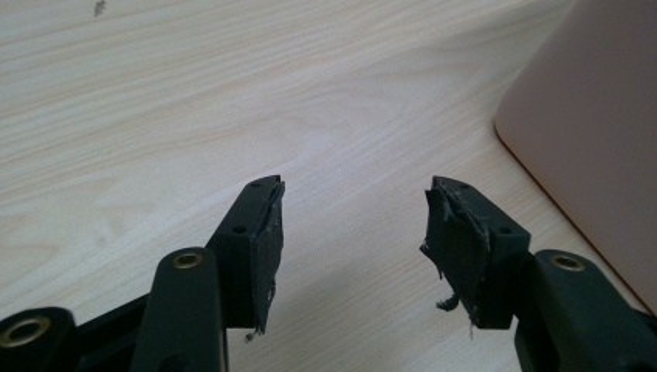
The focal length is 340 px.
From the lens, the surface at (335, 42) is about twenty-one centimetres away.
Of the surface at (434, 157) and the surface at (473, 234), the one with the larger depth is the surface at (434, 157).
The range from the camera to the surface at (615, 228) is fourteen centimetres.
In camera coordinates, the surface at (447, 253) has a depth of nine centimetres.
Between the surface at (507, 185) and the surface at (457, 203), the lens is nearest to the surface at (457, 203).
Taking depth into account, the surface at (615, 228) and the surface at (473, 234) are eleven centimetres apart.
